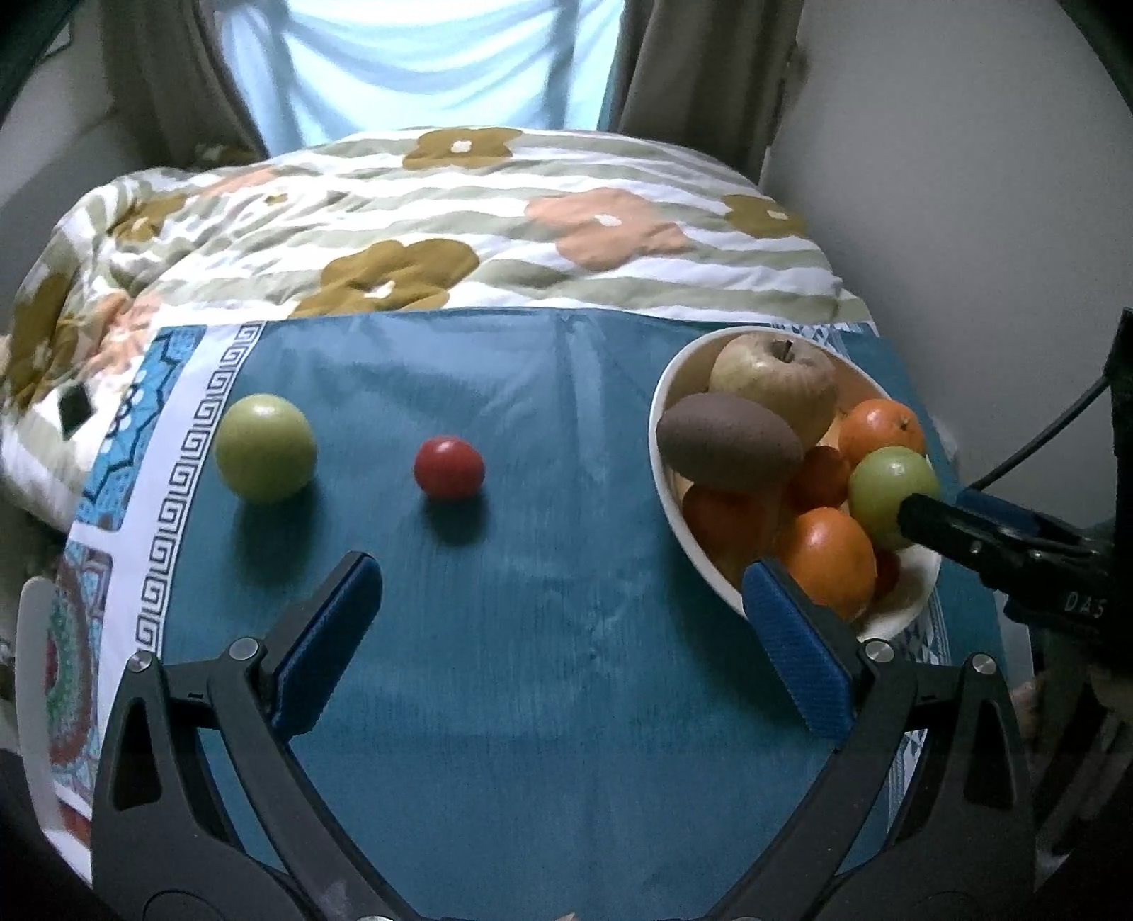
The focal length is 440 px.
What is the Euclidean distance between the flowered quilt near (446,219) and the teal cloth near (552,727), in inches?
About 29.0 in.

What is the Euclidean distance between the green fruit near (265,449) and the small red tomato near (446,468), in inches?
About 3.4 in.

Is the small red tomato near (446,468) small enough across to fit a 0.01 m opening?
No.

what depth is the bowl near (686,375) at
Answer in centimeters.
About 23.0 cm.

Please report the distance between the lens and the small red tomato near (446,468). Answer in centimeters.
About 19.2 cm.

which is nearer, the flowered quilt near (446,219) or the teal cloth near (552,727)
The teal cloth.

